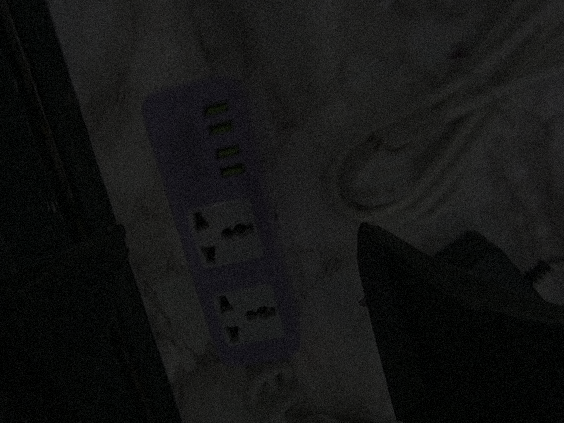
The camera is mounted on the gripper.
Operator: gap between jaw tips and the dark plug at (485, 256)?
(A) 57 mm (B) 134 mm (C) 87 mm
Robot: (B)
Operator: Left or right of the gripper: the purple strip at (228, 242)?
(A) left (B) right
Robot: (A)
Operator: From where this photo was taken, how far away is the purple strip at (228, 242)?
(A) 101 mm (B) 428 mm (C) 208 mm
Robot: (C)
